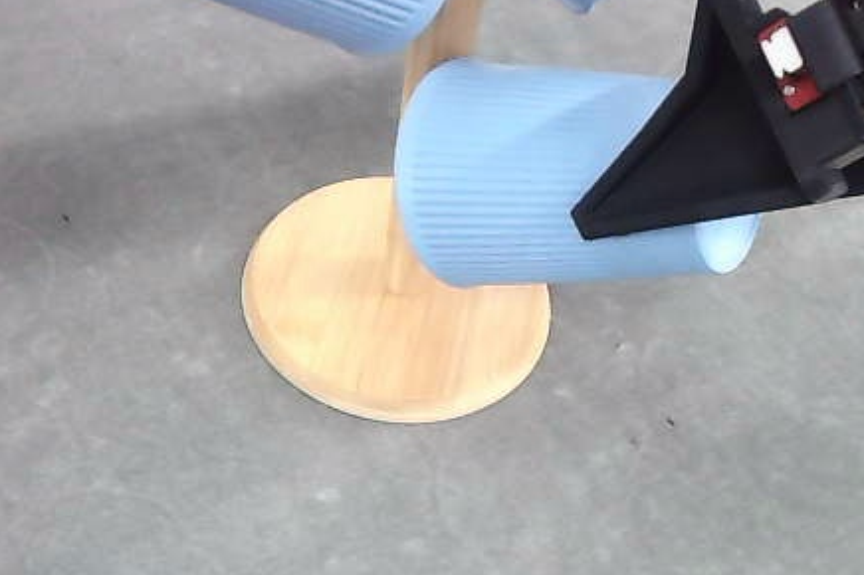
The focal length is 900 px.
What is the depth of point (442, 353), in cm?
43.4
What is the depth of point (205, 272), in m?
0.448
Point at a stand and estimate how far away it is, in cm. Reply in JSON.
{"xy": [351, 320], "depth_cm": 43.4}
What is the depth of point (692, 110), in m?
0.257
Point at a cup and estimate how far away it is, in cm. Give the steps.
Location: (502, 143)
Opposite edges: (571, 71), (580, 279)
Span in the image = sqrt((580 - 571)**2 + (279 - 71)**2) = 208 px
Physical span ~ 7.0 cm
Depth = focal length * physical span / span in the image = 900 * 7.0 / 208 = 30.3 cm
